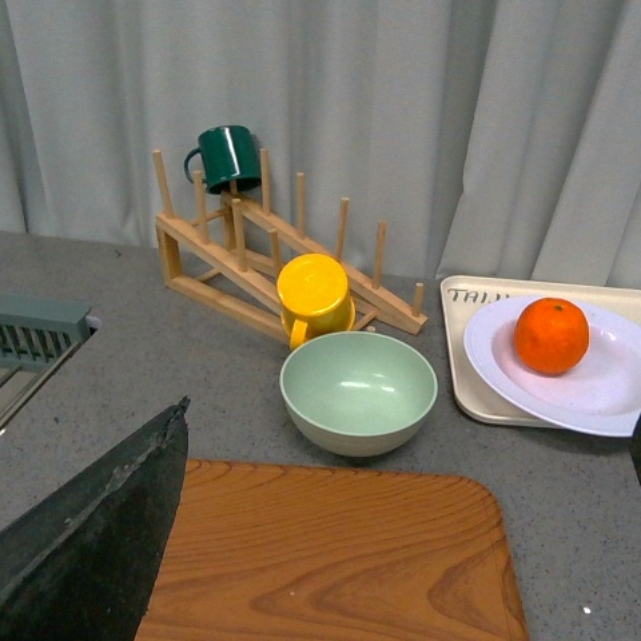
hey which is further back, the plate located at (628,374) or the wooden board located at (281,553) I think the plate.
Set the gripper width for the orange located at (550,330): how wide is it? The orange located at (550,330): about 7.8 cm.
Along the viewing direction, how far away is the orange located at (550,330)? About 53.0 cm from the camera.
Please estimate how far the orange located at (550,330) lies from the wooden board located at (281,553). Approximately 33.1 cm.
